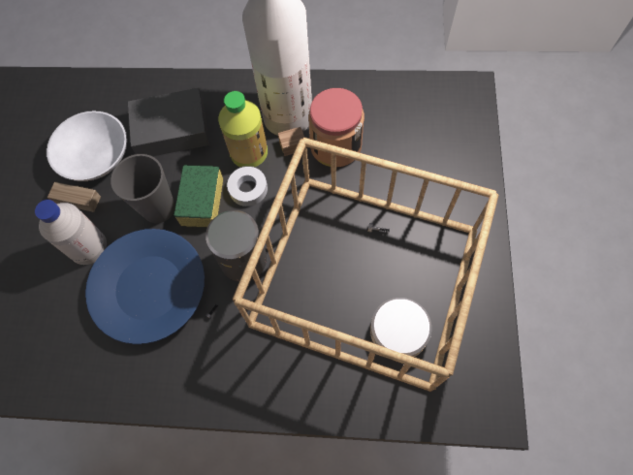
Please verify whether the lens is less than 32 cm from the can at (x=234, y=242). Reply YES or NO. NO
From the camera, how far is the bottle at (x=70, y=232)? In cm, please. 77.3
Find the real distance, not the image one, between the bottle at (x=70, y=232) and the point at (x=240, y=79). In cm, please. 41.7
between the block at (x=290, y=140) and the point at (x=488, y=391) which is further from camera block at (x=290, y=140)
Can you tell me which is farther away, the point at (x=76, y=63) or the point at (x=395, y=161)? point at (x=76, y=63)
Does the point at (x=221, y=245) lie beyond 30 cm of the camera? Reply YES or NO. YES
